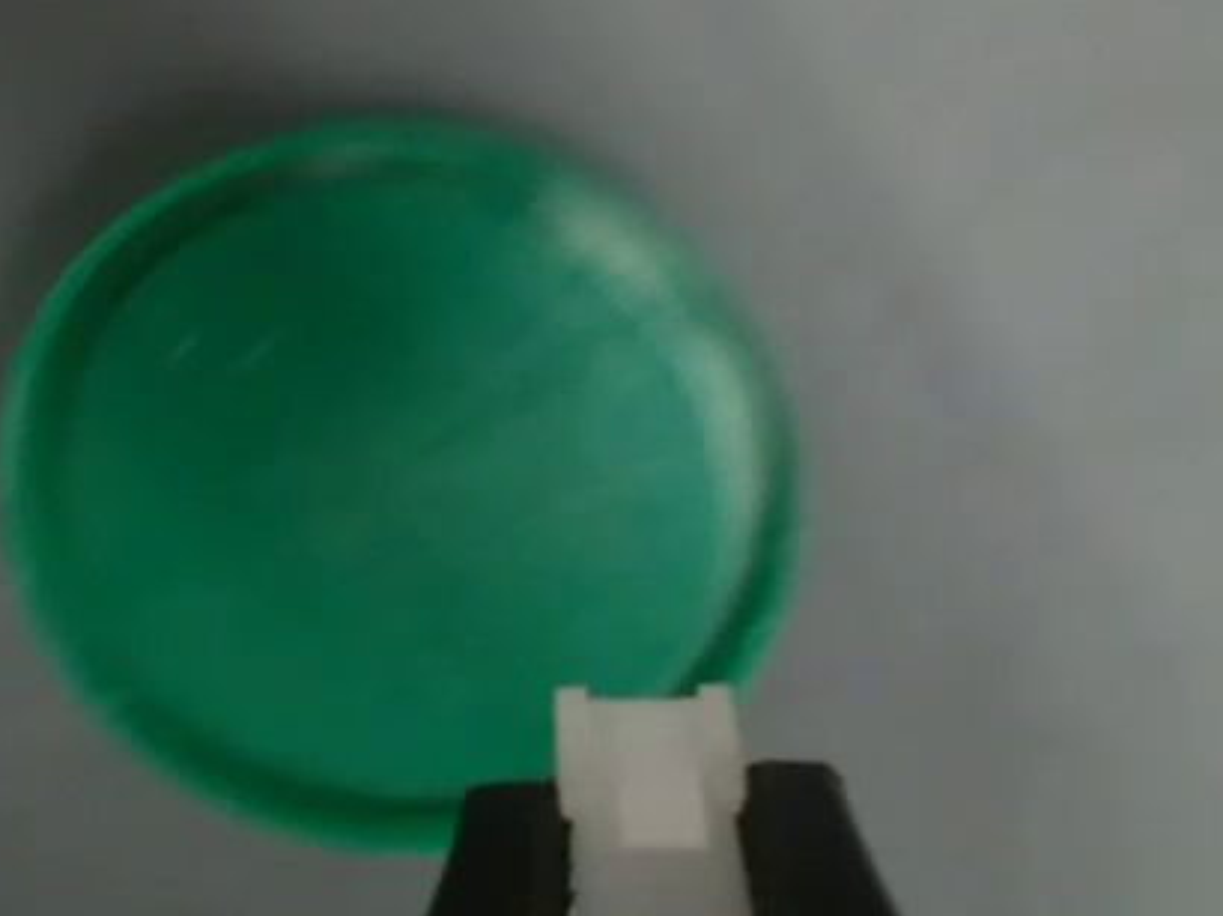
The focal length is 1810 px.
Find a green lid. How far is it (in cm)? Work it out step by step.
Pixel: (392, 440)
Edge pixels: (57, 648), (717, 288)
Span in the image = sqrt((717 - 57)^2 + (648 - 288)^2) = 752 px
True span ≈ 8.6 cm
Distance from the camera = focal length * true span / span in the image = 1810 * 8.6 / 752 = 20.7 cm
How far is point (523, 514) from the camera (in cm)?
20.4
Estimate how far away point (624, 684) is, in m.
0.211
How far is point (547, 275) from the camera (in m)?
0.194
